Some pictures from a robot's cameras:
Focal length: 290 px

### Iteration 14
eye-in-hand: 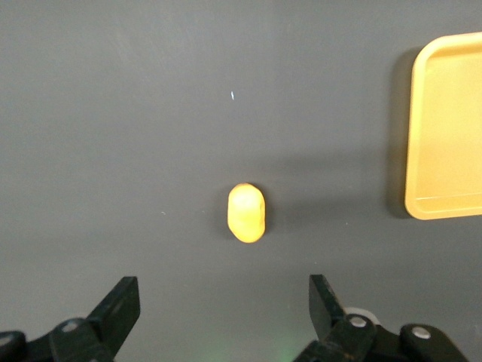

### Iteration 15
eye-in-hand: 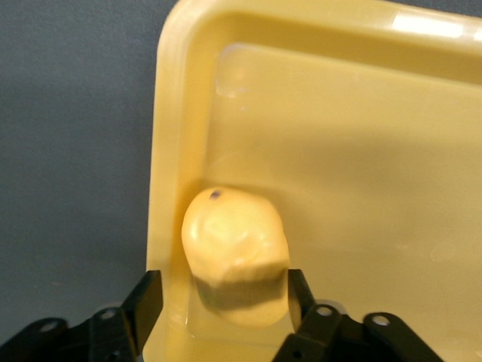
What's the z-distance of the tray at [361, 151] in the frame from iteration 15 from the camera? About 17.7 centimetres.
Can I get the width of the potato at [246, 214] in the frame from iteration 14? I'd put it at 5.8 centimetres.
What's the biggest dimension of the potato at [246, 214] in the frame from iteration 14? close to 9.2 centimetres
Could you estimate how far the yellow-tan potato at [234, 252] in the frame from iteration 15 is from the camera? It's 14.7 centimetres away.
